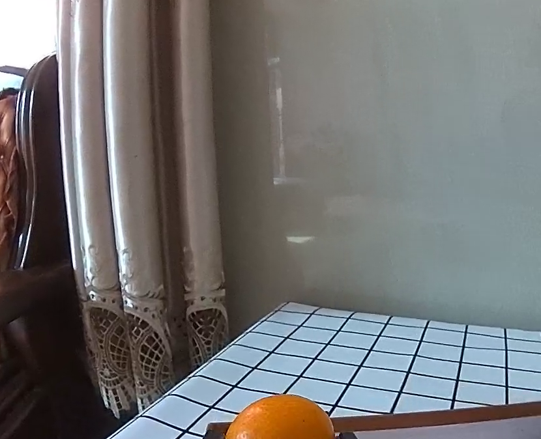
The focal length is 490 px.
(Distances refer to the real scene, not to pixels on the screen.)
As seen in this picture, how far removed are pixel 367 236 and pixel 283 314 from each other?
0.149 metres

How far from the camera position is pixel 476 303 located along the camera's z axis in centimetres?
56.5

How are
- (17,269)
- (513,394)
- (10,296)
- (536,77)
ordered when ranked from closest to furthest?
(513,394)
(536,77)
(10,296)
(17,269)

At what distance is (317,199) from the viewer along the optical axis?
0.645 m

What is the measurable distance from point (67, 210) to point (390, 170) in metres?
0.437

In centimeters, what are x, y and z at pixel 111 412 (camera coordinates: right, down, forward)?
(-23.2, 26.9, 63.6)

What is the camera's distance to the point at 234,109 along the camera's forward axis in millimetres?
680

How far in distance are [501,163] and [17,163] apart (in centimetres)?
67.3

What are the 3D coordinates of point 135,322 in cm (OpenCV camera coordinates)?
(-17.3, 12.7, 59.7)

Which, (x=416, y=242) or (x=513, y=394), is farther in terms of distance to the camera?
(x=416, y=242)

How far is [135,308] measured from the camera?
0.595 m

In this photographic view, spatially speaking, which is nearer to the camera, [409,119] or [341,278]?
[409,119]

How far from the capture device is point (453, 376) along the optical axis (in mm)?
417

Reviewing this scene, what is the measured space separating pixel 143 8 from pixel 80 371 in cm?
52.8

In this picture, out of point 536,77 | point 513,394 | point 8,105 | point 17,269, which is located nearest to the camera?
point 513,394

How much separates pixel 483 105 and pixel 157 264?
1.473ft

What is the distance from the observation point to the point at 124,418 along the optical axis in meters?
0.622

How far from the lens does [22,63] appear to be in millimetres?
771

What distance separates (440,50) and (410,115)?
0.094 metres

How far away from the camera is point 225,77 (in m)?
0.681

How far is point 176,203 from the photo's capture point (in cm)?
62.9

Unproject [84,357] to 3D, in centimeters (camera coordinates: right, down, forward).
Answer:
(-28.4, 19.8, 67.8)
